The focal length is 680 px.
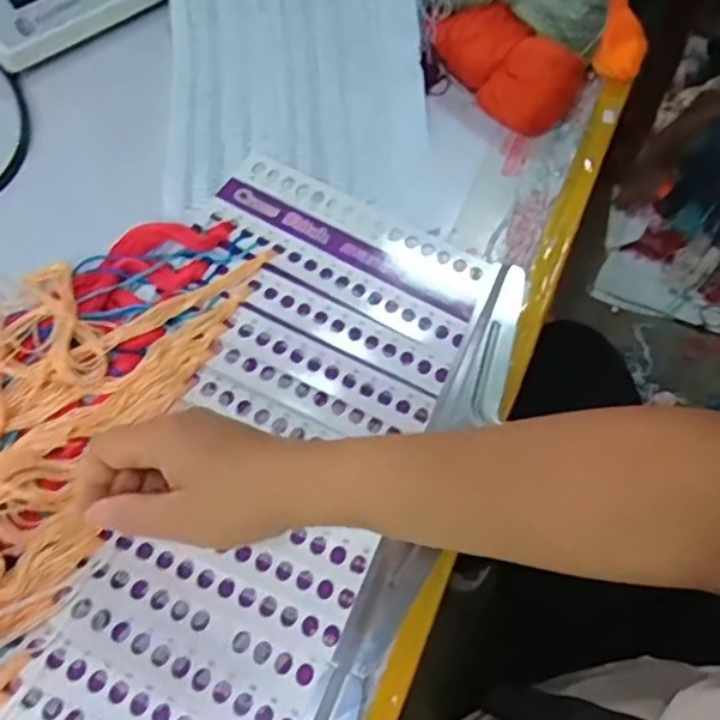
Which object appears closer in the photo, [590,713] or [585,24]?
[590,713]

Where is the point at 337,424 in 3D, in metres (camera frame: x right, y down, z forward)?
(-0.015, 0.043, 0.444)

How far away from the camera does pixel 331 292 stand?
0.488 m

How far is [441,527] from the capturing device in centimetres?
34.7

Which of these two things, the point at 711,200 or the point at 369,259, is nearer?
the point at 369,259

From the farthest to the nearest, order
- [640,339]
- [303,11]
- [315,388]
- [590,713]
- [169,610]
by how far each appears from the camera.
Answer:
[640,339] → [303,11] → [315,388] → [169,610] → [590,713]

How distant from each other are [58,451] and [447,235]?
307 mm

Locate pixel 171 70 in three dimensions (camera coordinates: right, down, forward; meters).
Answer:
(-0.158, -0.243, 0.579)

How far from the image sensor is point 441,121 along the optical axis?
0.567 m

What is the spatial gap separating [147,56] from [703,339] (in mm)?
989

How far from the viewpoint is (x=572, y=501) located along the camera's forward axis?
31.9cm

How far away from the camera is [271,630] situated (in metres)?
0.387

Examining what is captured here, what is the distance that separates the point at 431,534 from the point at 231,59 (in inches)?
17.36

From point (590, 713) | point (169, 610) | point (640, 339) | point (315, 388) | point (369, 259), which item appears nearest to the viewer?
point (590, 713)

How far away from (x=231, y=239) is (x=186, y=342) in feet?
0.305

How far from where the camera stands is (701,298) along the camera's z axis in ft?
3.866

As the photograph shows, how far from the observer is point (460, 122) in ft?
1.878

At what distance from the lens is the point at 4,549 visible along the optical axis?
37.8 cm

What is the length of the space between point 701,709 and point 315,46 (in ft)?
1.770

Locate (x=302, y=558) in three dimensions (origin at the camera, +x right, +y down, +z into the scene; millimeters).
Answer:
(-35, 121, 407)

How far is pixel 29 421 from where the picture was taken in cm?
42.4

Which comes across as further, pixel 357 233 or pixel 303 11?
pixel 303 11

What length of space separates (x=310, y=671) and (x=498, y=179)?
0.386 m
